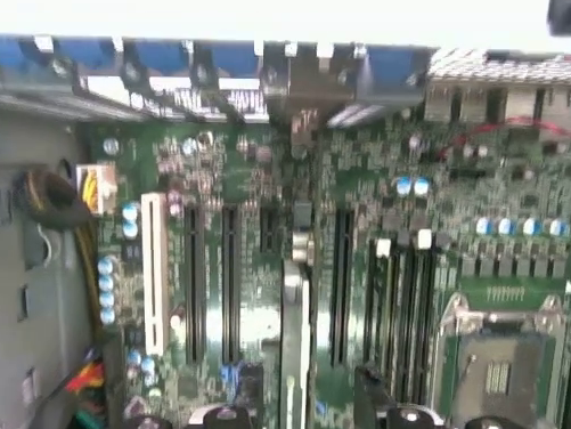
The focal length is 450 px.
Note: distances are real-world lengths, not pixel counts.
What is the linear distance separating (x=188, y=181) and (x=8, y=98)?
0.104 m

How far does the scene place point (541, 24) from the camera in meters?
0.092

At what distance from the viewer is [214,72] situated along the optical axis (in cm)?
13.1

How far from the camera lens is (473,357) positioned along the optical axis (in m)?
0.256

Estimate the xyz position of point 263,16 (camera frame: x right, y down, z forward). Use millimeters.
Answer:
(-4, -39, 91)

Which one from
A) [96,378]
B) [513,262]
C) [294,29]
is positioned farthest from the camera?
[513,262]

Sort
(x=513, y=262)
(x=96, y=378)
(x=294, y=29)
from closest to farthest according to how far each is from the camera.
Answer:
1. (x=294, y=29)
2. (x=96, y=378)
3. (x=513, y=262)

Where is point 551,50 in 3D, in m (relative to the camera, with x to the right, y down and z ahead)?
(0.055, -0.034, 0.093)

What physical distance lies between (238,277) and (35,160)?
0.115 metres

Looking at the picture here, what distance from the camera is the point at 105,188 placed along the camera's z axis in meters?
0.226

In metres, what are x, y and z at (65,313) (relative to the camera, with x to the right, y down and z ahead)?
(-0.113, 0.051, 0.228)

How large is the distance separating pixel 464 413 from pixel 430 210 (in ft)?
0.408

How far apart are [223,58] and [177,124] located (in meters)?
0.125

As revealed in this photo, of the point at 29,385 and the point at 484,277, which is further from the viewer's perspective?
the point at 484,277

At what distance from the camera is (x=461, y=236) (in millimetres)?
249

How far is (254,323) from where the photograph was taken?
0.254 metres

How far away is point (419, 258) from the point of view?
0.812 feet

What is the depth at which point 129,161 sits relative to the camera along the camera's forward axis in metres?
0.243

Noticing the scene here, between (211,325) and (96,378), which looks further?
(211,325)

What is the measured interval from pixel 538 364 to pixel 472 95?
16.1cm

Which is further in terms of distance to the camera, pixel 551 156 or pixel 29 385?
pixel 551 156

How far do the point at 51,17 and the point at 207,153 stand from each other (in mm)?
152

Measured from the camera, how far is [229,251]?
24.8 cm
